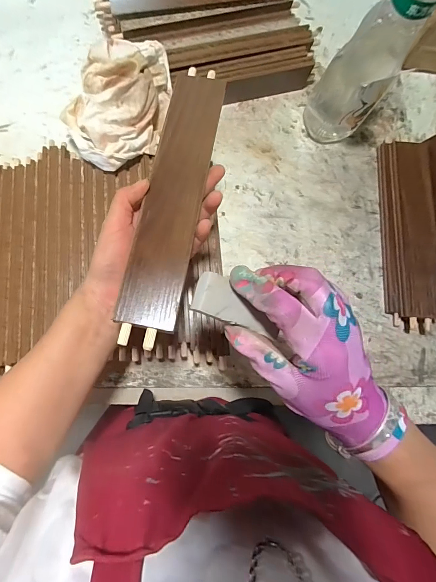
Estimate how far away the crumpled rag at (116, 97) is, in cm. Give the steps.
Edge pixels: (115, 39), (115, 171)
Real size ≈ 17.0 cm
Size in pixels = 171 − 39 = 132 px
Focal length ≈ 330 px
Distance from the camera = focal length × real size / size in pixels = 330 × 17.0 / 132 = 42.5 cm
